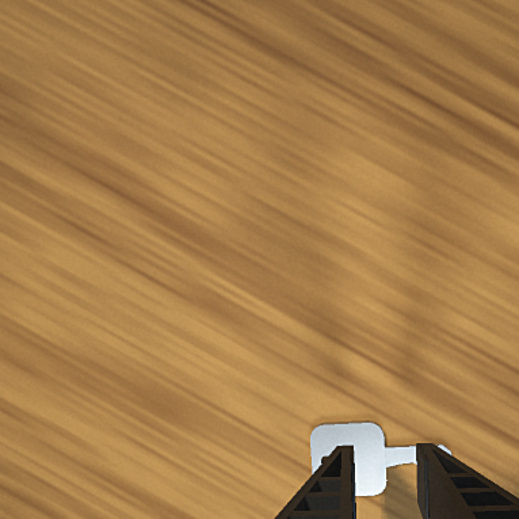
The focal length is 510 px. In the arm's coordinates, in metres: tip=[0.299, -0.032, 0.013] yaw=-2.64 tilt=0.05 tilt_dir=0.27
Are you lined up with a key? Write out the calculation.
Key: pixel (365, 451)
Spot straight below the gripper: (382, 439)
Offset right in the image ≈ -0.006 m
Offset up in the image ≈ -0.005 m
Image right, in the arm's axes = (cos(yaw), sin(yaw)) = (cos(-2.64), sin(-2.64)) = (-0.877, -0.481)
Image up, in the arm's axes = (-sin(yaw), cos(yaw)) = (0.481, -0.877)
Move = offset right * image right + offset up * image up = -0.006 * (-0.877, -0.481) + (-0.005) * (0.481, -0.877) = (0.003, 0.007) m
Target = tip + move = (0.299, -0.032) + (0.003, 0.007) = (0.302, -0.025) m
Distance to move = sqrt(0.003^2 + 0.007^2) = 0.008 m
Lined up (within 0.02 m)? 0.008 < 0.02, so yes
